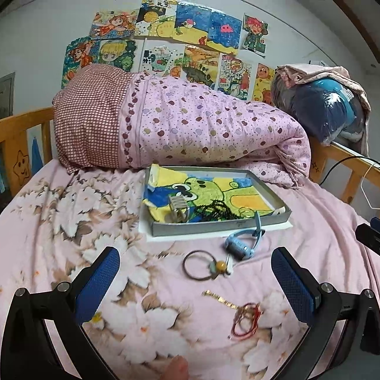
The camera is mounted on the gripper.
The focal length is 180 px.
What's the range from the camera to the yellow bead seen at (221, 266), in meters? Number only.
0.265

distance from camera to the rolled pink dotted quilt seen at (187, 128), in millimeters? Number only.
491

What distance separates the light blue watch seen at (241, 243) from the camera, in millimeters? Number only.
292

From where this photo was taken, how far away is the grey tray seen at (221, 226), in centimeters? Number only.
35.3

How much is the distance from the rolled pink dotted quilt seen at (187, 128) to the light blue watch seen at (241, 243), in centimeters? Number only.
34.7

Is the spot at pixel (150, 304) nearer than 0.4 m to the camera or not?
Yep.

